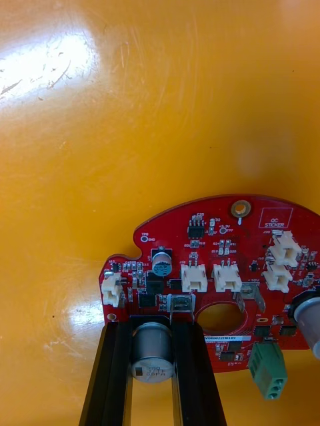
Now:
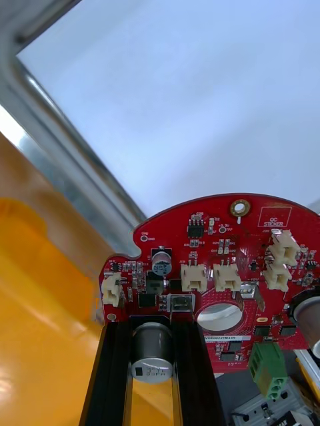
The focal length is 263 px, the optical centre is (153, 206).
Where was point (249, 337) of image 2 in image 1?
moved
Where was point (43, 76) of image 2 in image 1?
out of view
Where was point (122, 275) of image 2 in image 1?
moved
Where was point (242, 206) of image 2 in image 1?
moved
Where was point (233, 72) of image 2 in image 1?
out of view
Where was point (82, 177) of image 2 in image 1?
out of view
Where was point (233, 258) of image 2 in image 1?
moved
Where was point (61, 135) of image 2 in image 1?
out of view
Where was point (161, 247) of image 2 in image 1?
moved
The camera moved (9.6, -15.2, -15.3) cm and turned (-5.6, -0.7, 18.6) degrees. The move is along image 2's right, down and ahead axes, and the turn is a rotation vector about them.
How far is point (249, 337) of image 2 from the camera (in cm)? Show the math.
Match in image 1: it moved, so can't triangulate
Depth ≈ 10.8 cm
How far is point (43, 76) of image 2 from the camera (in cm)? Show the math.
Match in image 1: out of view, so can't triangulate
Depth ≈ 15.4 cm
